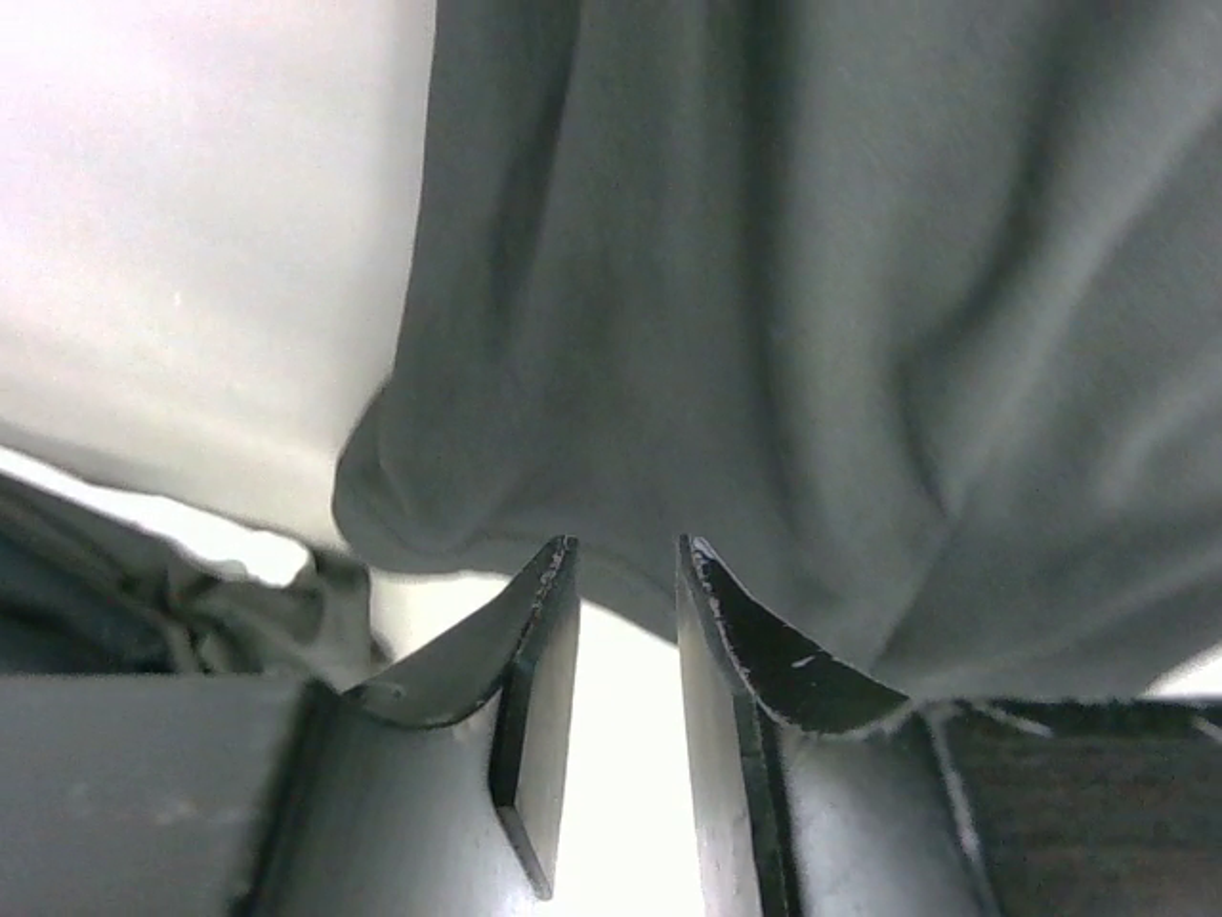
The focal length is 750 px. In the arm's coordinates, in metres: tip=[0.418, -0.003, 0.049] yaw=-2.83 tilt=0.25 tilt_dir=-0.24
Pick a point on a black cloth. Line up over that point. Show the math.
Black cloth: at (829, 287)
Spot straight below the gripper: (649, 474)
Gap right in the picture ≈ 0.030 m
Gap up in the picture ≈ 0.051 m
Picture right, in the arm's axes = (cos(yaw), sin(yaw)) = (cos(-2.83), sin(-2.83)) = (-0.952, -0.307)
Picture up, in the arm's axes = (-sin(yaw), cos(yaw)) = (0.307, -0.952)
Move = gap right × picture right + gap up × picture up = 0.030 × (-0.952, -0.307) + 0.051 × (0.307, -0.952) = (-0.013, -0.058) m
New position = tip + move = (0.418, -0.003) + (-0.013, -0.058) = (0.405, -0.061) m
Distance to move = √((-0.013)² + (-0.058)²) = 0.059 m
Already lined up (within 0.02 m)? 0.059 ≥ 0.02, so no
